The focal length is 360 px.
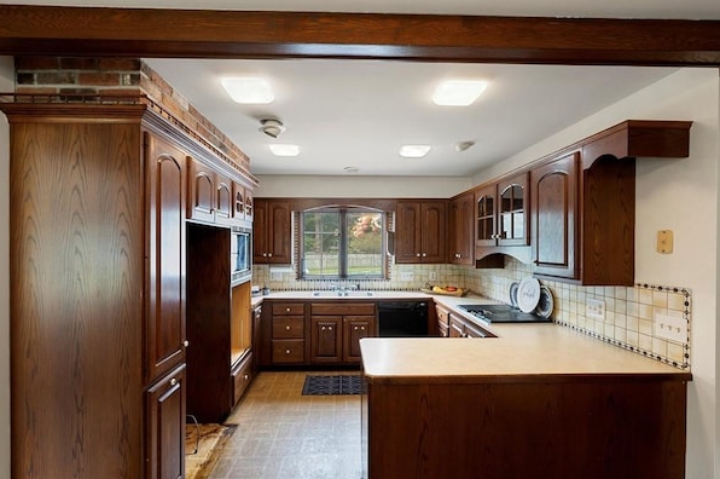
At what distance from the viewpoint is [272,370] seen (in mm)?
4138

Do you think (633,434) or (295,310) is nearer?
(633,434)

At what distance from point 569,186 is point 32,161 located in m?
2.79

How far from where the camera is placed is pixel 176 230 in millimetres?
1915

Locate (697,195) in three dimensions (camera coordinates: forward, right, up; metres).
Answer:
(1.71, 1.58, 0.21)

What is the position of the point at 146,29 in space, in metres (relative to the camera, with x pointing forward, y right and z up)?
(1.27, -0.77, 0.75)

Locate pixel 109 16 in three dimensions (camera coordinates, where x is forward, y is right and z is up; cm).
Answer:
(127, -90, 80)

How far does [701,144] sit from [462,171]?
2871 mm

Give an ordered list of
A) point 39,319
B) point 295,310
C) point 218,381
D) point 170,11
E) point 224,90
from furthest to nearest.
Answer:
point 295,310 > point 218,381 > point 224,90 > point 39,319 > point 170,11

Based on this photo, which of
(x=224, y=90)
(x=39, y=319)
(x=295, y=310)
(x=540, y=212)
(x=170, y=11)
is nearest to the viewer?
(x=170, y=11)

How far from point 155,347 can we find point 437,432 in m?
1.42

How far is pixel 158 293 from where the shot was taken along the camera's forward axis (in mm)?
1732

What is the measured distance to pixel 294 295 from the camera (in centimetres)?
430

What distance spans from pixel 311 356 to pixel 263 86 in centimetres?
307

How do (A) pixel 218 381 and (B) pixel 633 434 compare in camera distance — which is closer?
(B) pixel 633 434

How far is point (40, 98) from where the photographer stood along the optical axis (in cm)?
158

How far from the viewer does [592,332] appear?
2.43m

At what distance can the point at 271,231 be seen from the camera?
453 centimetres

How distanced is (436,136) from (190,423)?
10.4 ft

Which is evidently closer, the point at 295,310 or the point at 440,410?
the point at 440,410

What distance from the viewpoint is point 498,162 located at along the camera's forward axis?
4051mm

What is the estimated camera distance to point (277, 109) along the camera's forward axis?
238 cm

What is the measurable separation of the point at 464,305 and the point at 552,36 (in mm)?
2719
